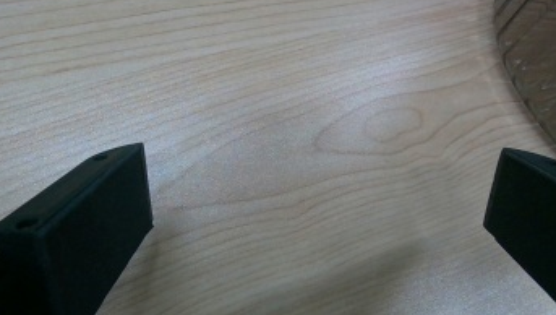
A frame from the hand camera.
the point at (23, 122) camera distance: 11.4 centimetres
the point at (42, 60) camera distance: 12.4 centimetres
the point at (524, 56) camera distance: 13.6 centimetres
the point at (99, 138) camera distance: 11.5 centimetres
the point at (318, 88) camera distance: 13.3 centimetres
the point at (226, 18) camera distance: 14.1 centimetres
